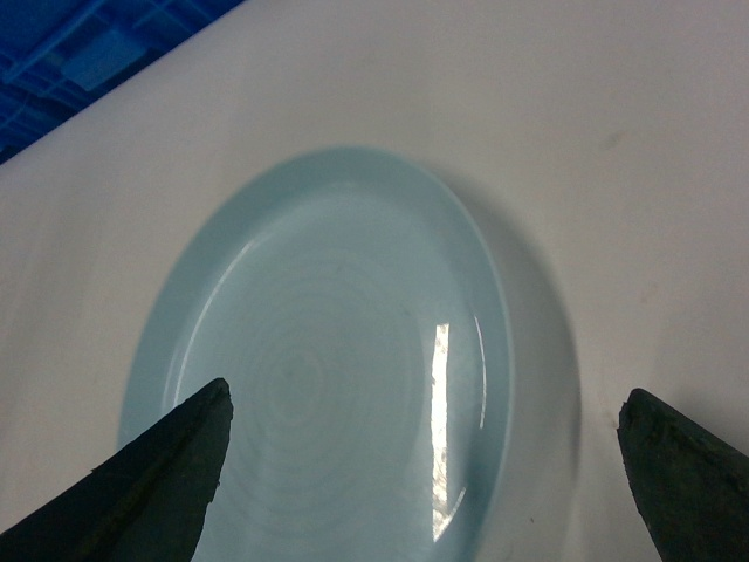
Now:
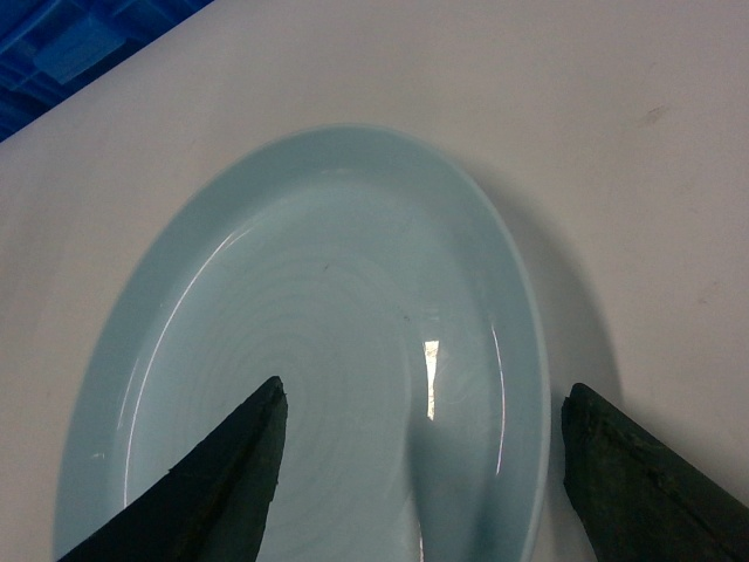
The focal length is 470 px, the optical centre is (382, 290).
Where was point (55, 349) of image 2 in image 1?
[98, 340]
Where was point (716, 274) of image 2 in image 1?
[655, 277]
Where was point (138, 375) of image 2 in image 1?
[177, 362]
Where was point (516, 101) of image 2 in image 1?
[500, 123]
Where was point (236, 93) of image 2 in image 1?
[254, 105]
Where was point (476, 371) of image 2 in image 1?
[464, 357]
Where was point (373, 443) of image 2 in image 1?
[381, 417]
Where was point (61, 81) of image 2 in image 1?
[86, 88]
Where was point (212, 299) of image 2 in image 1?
[239, 295]
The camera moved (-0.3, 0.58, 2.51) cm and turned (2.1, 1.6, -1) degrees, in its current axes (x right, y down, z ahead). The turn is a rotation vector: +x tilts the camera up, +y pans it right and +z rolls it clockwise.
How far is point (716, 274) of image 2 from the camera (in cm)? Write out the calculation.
In image 1: (655, 277)
Lens distortion: small
With the camera's turn undone = (655, 277) rotated by (-2.1, -1.6, 1) degrees = (638, 299)
Shift in x = 638 - 716 = -78 px
Pixels from centre = 638 - 382 = 256 px
Depth = (focal length × move right - pixels from centre × move ahead) / shift = (470 × (-0.3) - 256 × 2.51) / (-78) = (-141 - 642.56) / (-78) = -783.56 / (-78) = 10.0 cm
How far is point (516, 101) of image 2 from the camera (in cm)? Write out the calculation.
In image 1: (500, 123)
Lens distortion: small
With the camera's turn undone = (500, 123) rotated by (-2.1, -1.6, 1) degrees = (487, 145)
Shift in y = 145 - 101 = 44 px
Pixels from centre = 145 - 290 = -145 px
Depth = (focal length × move down - pixels from centre × move ahead) / shift = (470 × 0.58 - (-145) × 2.51) / 44 = (272.6 - (-363.95)) / 44 = 636.55 / 44 = 14.5 cm
